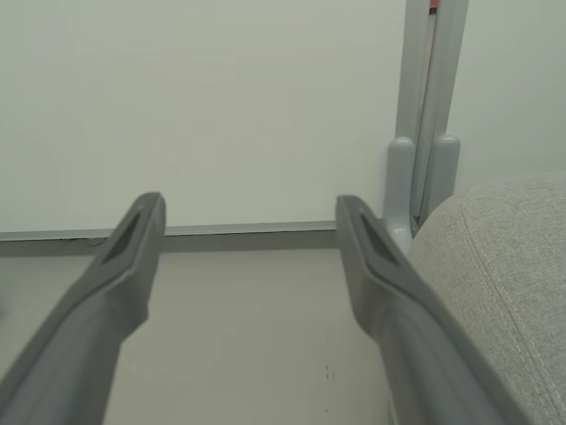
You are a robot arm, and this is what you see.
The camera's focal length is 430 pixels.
Kindly provide the distance between pixel (492, 222) and the white wall at (113, 33). I need it in cm. 52.9 cm
What distance is pixel (127, 73) from the camera at, in cm? 60.6 cm
For this image, is the white wall at (113, 33) less than 100 cm away from the camera? yes
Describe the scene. Two grey gripper fingers reach in from the bottom of the view, over a plain light grey floor. Behind them is a large white panel with a grey strip along its base and grey vertical posts towards the right. A rounded object covered in light grey fabric fills the lower right.
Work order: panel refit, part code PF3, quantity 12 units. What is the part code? The part code is PF3.
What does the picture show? It shows an open two-fingered gripper in front of a white panel, with a grey fabric-covered object on the right.
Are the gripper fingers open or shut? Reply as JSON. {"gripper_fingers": "open"}
